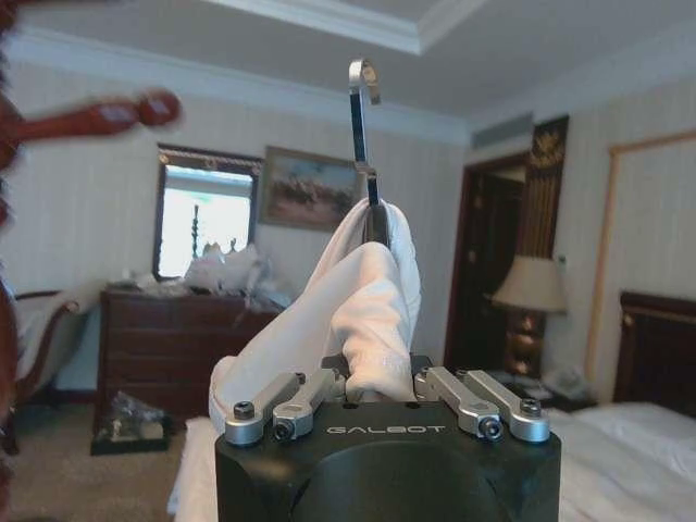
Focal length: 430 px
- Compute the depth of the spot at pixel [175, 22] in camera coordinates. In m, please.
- Approx. 2.5 metres.
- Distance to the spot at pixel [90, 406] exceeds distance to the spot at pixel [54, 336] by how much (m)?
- Approx. 0.7 metres.
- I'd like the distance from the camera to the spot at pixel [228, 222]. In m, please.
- Approx. 3.3 metres.
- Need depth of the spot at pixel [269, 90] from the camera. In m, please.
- Approx. 3.3 metres.
